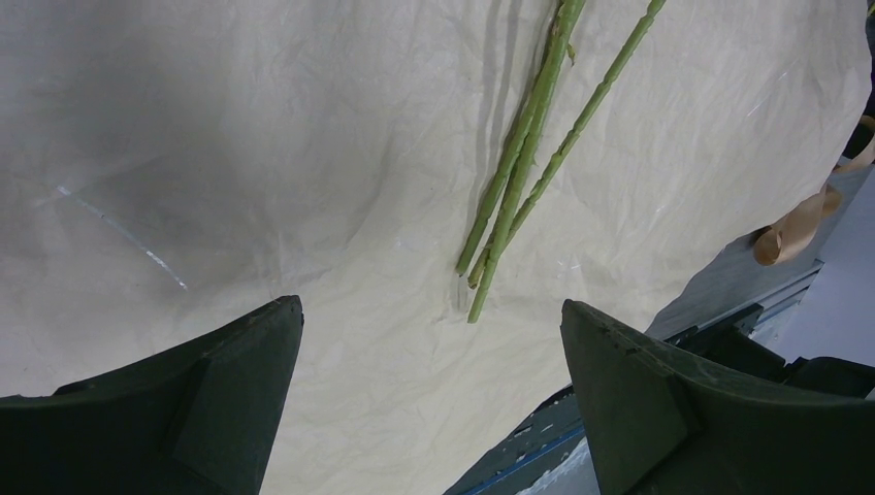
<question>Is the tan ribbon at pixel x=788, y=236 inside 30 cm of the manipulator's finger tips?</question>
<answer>No</answer>
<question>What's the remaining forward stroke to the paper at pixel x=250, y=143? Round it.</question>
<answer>That'd be 0.03 m.</answer>
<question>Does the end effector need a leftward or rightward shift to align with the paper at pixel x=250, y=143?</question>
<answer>Left for the paper at pixel x=250, y=143.</answer>
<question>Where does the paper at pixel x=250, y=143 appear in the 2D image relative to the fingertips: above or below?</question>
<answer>In the 2D image, the paper at pixel x=250, y=143 is above the fingertips.</answer>
